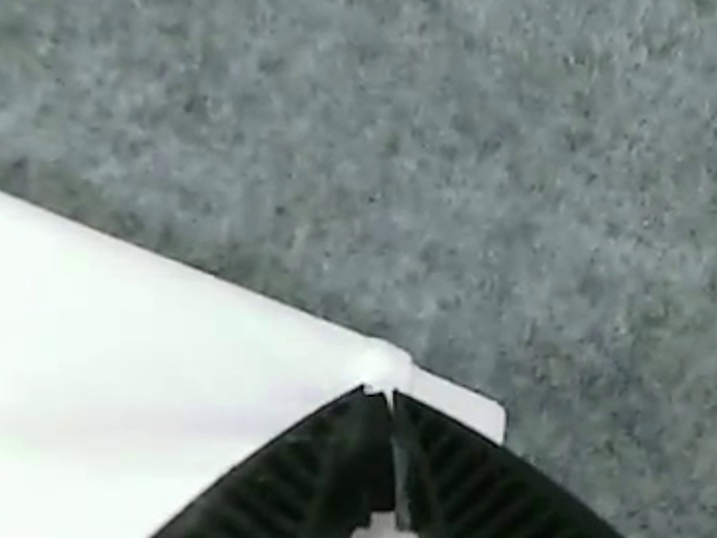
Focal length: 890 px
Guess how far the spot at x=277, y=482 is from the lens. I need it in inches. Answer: About 4.4in.
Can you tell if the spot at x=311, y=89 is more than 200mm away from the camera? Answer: no
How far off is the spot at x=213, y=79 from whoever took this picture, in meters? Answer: Approximately 0.136m.
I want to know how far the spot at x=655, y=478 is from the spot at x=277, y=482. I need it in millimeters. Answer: ~68mm
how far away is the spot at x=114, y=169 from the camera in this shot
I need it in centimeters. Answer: Estimated at 13.6cm.
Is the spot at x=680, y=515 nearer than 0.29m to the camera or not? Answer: yes
